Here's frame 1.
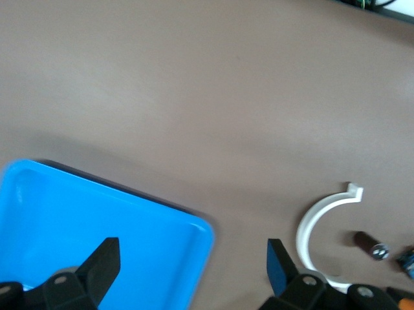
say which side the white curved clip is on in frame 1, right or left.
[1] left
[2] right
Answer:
[2]
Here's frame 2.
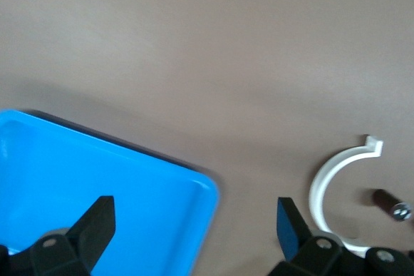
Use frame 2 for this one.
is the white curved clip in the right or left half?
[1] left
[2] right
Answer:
[2]
